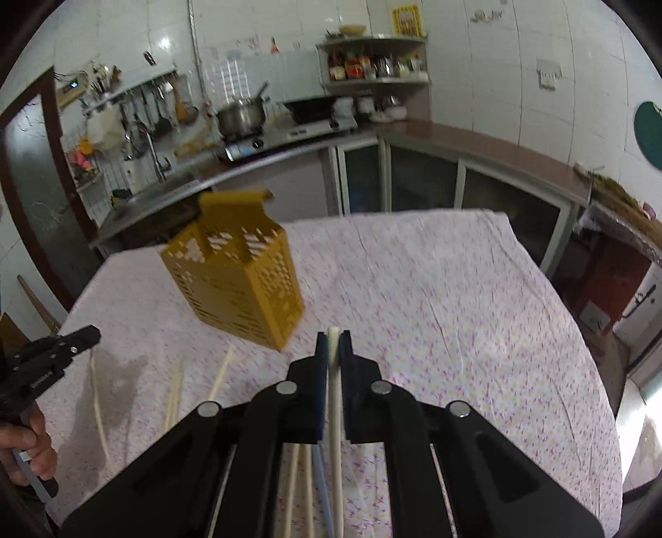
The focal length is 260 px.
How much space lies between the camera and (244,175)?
40.96 inches

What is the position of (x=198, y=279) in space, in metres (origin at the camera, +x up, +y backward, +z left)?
(-0.009, -0.265, 0.153)

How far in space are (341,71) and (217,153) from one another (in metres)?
1.02

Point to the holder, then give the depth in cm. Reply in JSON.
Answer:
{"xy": [240, 281], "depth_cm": 23.4}

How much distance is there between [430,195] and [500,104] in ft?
2.56

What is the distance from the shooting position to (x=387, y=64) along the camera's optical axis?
4.021 feet

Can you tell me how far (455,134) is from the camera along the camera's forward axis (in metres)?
1.15

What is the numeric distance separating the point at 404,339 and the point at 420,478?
0.862 feet

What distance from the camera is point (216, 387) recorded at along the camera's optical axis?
0.864 feet

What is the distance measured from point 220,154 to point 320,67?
1022mm

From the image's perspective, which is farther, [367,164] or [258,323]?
[367,164]

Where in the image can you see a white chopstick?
(336,434)

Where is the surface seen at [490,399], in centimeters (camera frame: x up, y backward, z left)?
(-13.7, -20.9, -17.0)

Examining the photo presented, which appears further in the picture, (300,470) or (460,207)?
(460,207)

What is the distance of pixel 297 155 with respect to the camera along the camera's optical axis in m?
1.15

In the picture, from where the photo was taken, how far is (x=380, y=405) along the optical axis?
68 millimetres

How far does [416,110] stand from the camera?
60.57 inches

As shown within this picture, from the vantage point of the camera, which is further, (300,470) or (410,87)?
(410,87)

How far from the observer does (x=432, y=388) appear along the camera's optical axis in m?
0.23
